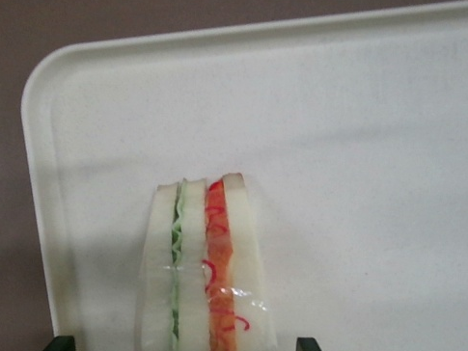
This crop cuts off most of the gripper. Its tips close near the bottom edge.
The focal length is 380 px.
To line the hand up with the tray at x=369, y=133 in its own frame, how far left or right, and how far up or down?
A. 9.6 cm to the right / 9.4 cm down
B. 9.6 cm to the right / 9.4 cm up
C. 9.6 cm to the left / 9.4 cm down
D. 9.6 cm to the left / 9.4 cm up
B
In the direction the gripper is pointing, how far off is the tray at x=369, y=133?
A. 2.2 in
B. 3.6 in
A
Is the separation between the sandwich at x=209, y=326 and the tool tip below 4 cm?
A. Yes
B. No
A
